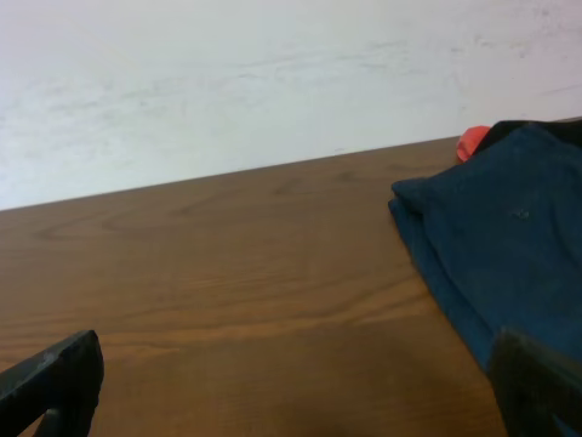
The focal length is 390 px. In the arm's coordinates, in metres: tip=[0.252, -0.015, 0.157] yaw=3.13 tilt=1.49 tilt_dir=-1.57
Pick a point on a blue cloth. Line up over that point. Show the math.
Blue cloth: at (542, 228)
Where the gripper would land: below the picture
Offset right in the picture ≈ 0.217 m
Offset up in the picture ≈ 0.260 m
Picture right, in the arm's axes = (cos(yaw), sin(yaw)) = (cos(3.13), sin(3.13)) = (-1.000, 0.012)
Picture up, in the arm's axes = (-sin(yaw), cos(yaw)) = (-0.012, -1.000)
Move = offset right × picture right + offset up × picture up = 0.217 × (-1.000, 0.012) + 0.260 × (-0.012, -1.000) = (-0.220, -0.257) m
Target = tip + move = (0.252, -0.015) + (-0.220, -0.257) = (0.032, -0.272) m
Distance to move = √((-0.220)² + (-0.257)²) = 0.338 m
Lined up to begin with (within 0.02 m)? 0.338 ≥ 0.02, so no
